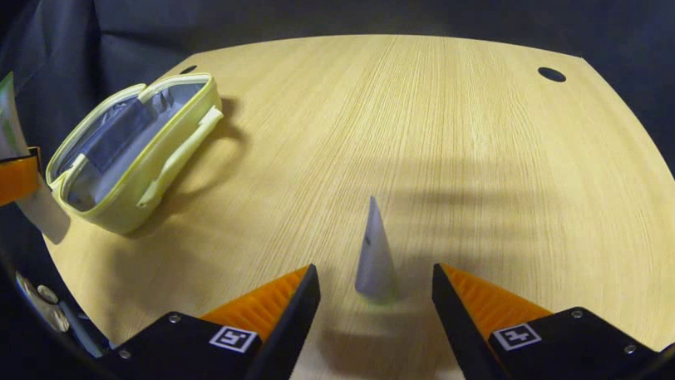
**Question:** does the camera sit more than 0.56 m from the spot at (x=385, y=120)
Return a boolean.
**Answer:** False

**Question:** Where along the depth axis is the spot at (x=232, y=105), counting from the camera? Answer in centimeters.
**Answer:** 40.2 cm.

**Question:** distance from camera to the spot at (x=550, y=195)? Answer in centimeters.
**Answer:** 19.4 cm.

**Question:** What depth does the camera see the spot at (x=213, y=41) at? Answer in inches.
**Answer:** 22.7 in.

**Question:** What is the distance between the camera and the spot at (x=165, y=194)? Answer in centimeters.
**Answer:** 29.9 cm.

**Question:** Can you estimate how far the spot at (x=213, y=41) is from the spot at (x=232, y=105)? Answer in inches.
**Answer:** 15.2 in.

